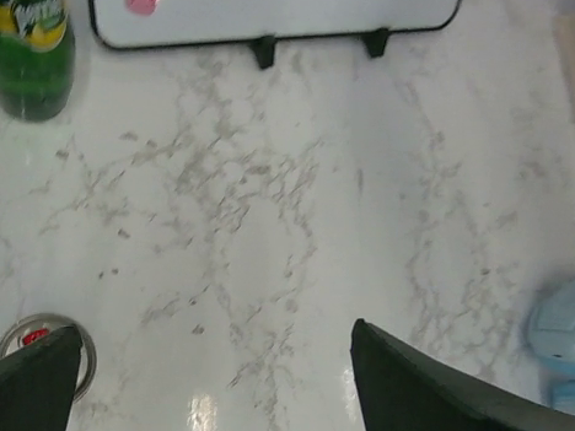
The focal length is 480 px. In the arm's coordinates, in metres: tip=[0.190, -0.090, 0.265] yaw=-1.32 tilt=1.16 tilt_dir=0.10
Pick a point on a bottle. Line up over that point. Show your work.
Bottle: pixel (23, 27)
Where the gripper would land: (112, 377)
Error right in the picture ≈ -0.080 m
Error up in the picture ≈ 0.211 m
Picture right, in the arm's axes = (cos(yaw), sin(yaw)) = (cos(-1.32), sin(-1.32)) = (0.248, -0.969)
Picture up, in the arm's axes = (-sin(yaw), cos(yaw)) = (0.969, 0.248)
Move = error right * picture right + error up * picture up = -0.080 * (0.248, -0.969) + 0.211 * (0.969, 0.248) = (0.185, 0.130) m
Goal = tip + move = (0.190, -0.090) + (0.185, 0.130) = (0.375, 0.040) m
Distance to move = sqrt(0.185^2 + 0.130^2) = 0.226 m
Lined up before moving (within 0.02 m)? 0.226 >= 0.02, so no
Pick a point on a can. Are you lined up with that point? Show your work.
Can: pixel (32, 328)
Where the gripper would land: (112, 377)
Error right in the picture ≈ -0.064 m
Error up in the picture ≈ 0.037 m
Picture right, in the arm's axes = (cos(yaw), sin(yaw)) = (cos(-1.32), sin(-1.32)) = (0.248, -0.969)
Picture up, in the arm's axes = (-sin(yaw), cos(yaw)) = (0.969, 0.248)
Move = error right * picture right + error up * picture up = -0.064 * (0.248, -0.969) + 0.037 * (0.969, 0.248) = (0.020, 0.071) m
Goal = tip + move = (0.190, -0.090) + (0.020, 0.071) = (0.210, -0.019) m
Distance to move = sqrt(0.020^2 + 0.071^2) = 0.074 m
Lined up (within 0.02 m)? 0.074 >= 0.02, so no
